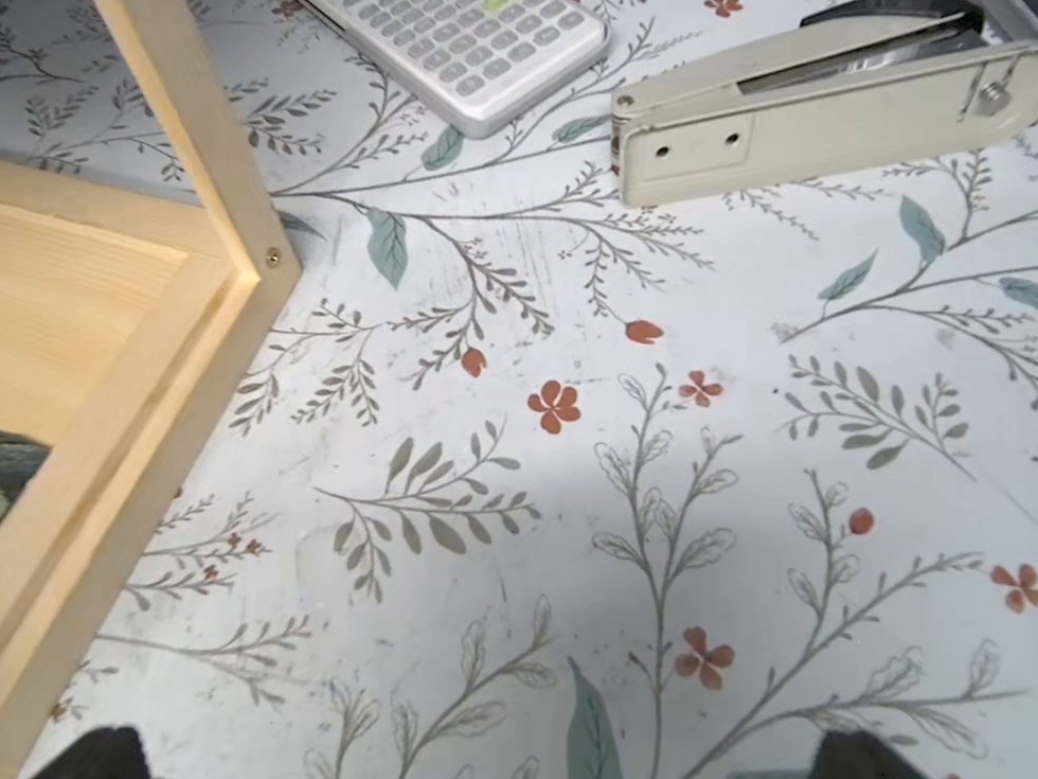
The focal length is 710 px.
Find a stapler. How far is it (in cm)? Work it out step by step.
Pixel: (887, 84)
Opposite edges: (823, 11), (851, 170)
Size in the image = √((851 − 823)² + (170 − 11)²) = 161 px
Real size ≈ 6.1 cm
Distance = focal length × real size ÷ size in the image = 710 × 6.1 ÷ 161 = 26.9 cm
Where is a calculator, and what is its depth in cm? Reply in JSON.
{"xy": [442, 13], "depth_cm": 32.5}
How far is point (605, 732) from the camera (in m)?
0.177
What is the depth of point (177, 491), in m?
0.226
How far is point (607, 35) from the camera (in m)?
0.312
